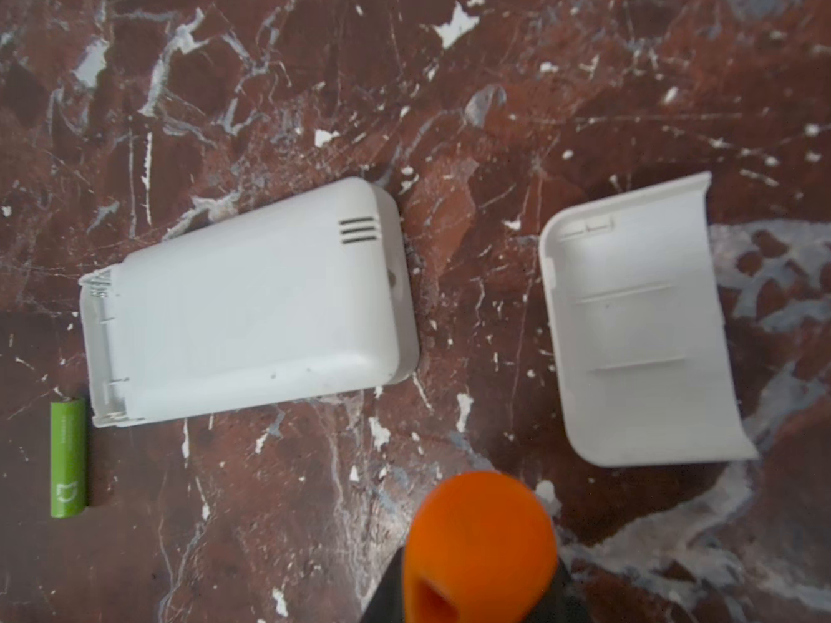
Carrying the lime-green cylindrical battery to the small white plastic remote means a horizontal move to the right in the frame.
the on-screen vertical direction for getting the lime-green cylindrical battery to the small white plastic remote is up
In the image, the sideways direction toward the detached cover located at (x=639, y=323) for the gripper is right.
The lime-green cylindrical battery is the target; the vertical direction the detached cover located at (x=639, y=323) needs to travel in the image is down.
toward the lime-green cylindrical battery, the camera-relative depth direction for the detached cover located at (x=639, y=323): farther
